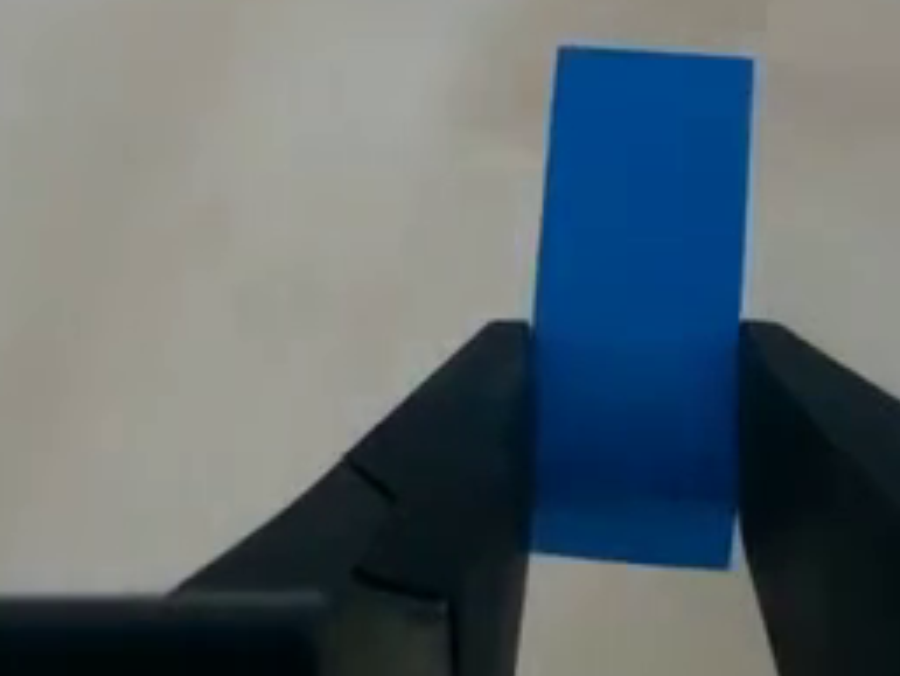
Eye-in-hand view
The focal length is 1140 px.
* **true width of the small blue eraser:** 2 centimetres
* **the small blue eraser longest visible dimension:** 5 centimetres
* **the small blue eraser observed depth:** 11 centimetres
